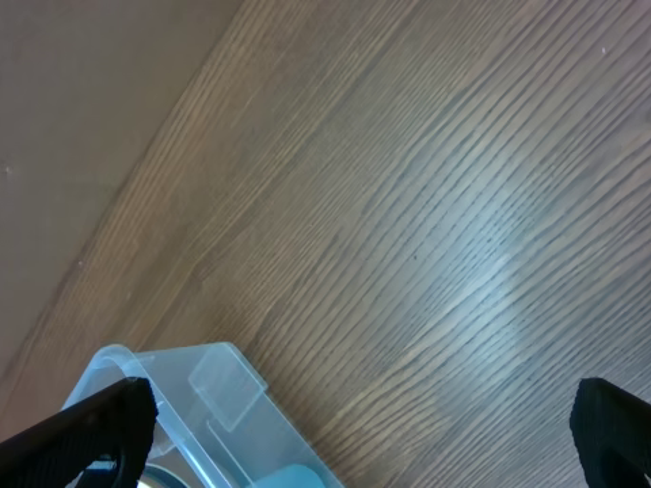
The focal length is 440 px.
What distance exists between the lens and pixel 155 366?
0.365m

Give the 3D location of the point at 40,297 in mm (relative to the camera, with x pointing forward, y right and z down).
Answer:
(611, -378, 71)

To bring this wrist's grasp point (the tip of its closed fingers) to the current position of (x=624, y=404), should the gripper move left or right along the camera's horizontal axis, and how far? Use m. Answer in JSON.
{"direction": "right", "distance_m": 0.045}

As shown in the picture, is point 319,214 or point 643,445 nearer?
point 643,445

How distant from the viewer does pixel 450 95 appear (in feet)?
1.192

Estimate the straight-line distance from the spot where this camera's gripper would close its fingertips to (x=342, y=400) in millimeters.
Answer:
334

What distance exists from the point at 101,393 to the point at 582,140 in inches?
13.61

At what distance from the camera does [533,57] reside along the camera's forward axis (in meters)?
0.332

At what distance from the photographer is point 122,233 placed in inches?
21.72

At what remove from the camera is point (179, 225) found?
507 mm

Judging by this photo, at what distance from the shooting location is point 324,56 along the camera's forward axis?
421 mm

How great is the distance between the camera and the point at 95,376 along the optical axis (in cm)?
36.7

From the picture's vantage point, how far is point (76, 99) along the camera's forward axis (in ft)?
1.453

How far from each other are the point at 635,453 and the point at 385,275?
1.053 feet

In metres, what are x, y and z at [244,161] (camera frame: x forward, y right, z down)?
(0.465, -0.083, -0.085)

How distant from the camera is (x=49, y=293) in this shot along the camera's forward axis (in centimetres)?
61.4

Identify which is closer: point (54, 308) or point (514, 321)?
point (514, 321)

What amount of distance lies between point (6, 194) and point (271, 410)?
1.147 ft

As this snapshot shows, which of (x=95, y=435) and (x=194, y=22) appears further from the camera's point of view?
(x=194, y=22)

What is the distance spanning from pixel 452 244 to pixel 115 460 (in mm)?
314

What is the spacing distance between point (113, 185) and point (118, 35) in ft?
0.604

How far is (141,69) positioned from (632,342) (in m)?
0.504

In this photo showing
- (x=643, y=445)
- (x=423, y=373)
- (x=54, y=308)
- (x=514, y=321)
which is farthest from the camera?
(x=54, y=308)

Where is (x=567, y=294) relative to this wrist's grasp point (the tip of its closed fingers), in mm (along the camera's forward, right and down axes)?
(225, 177, 4)

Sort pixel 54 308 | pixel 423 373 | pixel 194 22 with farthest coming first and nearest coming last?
1. pixel 54 308
2. pixel 194 22
3. pixel 423 373

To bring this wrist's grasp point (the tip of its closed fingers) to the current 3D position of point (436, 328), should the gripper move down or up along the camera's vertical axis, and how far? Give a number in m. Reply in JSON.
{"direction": "down", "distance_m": 0.037}

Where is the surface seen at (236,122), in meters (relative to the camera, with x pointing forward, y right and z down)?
(0.470, -0.092, -0.128)
